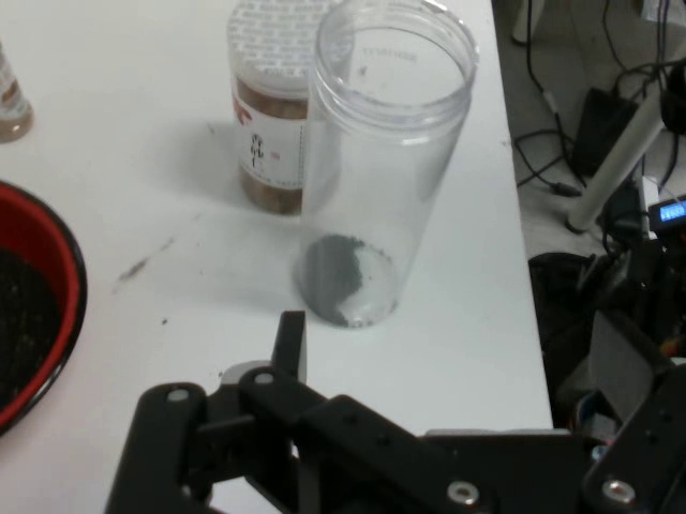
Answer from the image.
**Question:** Camera-to-point (382,320) range?
a. 38 centimetres
b. 61 centimetres
**Answer:** a

**Question:** How far from the spice jar at pixel (273,119) is point (159,372)?
a. 15 centimetres
b. 33 centimetres
**Answer:** a

**Question:** how far away is point (192,434) from point (555,287)
a. 37 centimetres
b. 79 centimetres
**Answer:** b

**Question:** From where the camera sits, does point (590,393) lie nearer than the spice jar at pixel (273,119)?
a. Yes
b. No
**Answer:** b

**Question:** How distant is point (590,393) from point (313,209)?
a. 55 centimetres
b. 156 centimetres
c. 92 centimetres
**Answer:** a

**Question:** I want to know how far point (555,287) is from the camera.
a. 28 centimetres
b. 49 centimetres
c. 85 centimetres
**Answer:** c

**Question:** Depth estimate for point (632,334), please.
a. 34 centimetres
b. 16 centimetres
**Answer:** b

**Question:** I'm trying to tell which is farther from the camera, point (159,372) or point (313,209).
a. point (159,372)
b. point (313,209)
**Answer:** a

